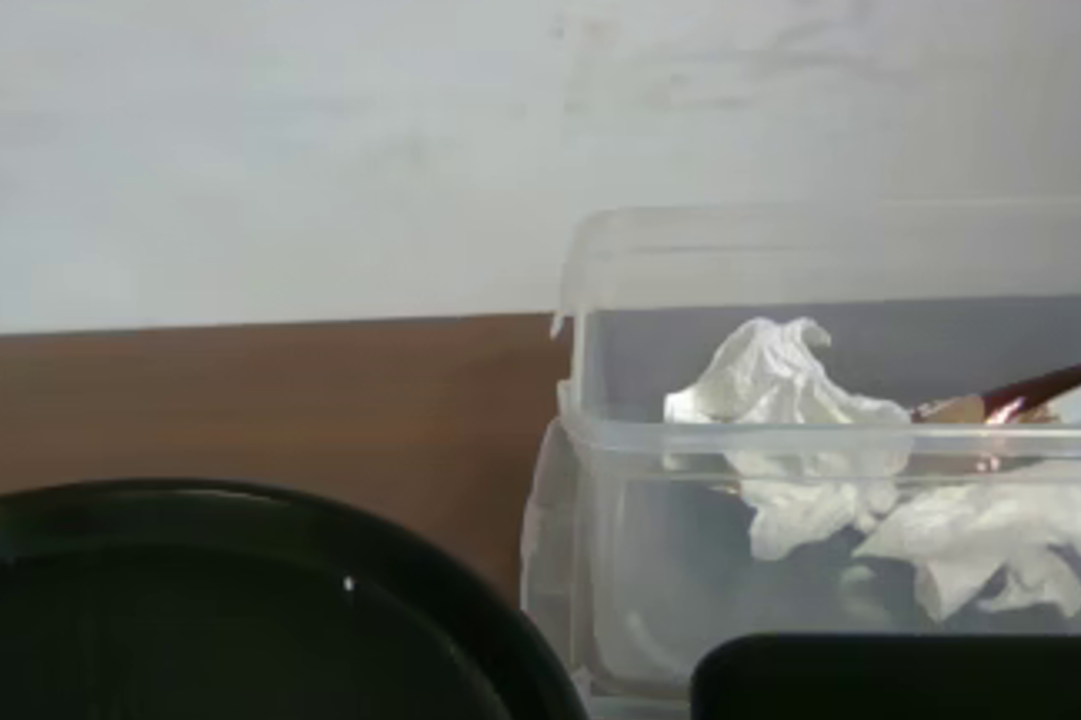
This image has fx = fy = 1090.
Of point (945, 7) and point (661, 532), point (945, 7) is higher.
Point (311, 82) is 14 centimeters above the table.
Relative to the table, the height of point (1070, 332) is 5 centimeters.
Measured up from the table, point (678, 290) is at 8 centimeters.
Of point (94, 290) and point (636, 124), point (636, 124) is higher.
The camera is 25 centimeters above the table.
